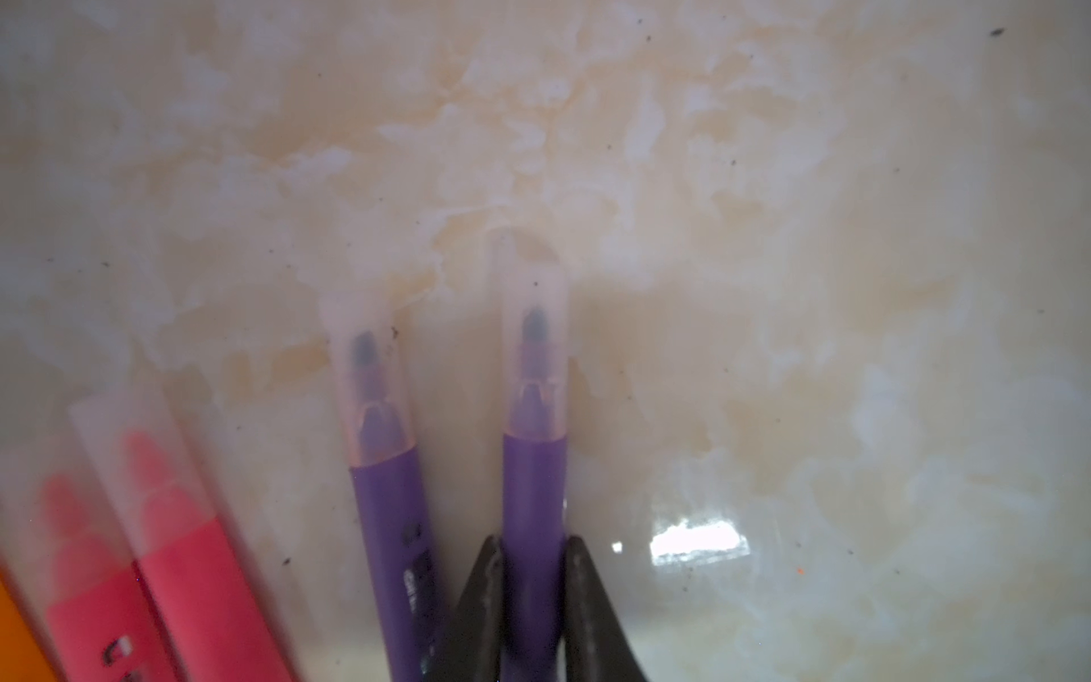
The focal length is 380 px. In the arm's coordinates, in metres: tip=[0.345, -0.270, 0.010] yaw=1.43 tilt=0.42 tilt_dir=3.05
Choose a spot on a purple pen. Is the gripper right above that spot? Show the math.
Purple pen: pixel (373, 401)
Going straight down, the gripper lands at: (527, 561)
Offset right in the image ≈ -0.037 m
Offset up in the image ≈ 0.037 m
Image right, in the arm's axes = (cos(yaw), sin(yaw)) = (cos(1.43), sin(1.43)) = (0.140, 0.990)
Image up, in the arm's axes = (-sin(yaw), cos(yaw)) = (-0.990, 0.140)
Move = offset right × image right + offset up × image up = -0.037 × (0.140, 0.990) + 0.037 × (-0.990, 0.140) = (-0.042, -0.031) m
Goal = tip + move = (0.345, -0.270) + (-0.042, -0.031) = (0.303, -0.301) m
Distance to move = √((-0.042)² + (-0.031)²) = 0.052 m
Lined up (within 0.02 m)? 0.052 ≥ 0.02, so no
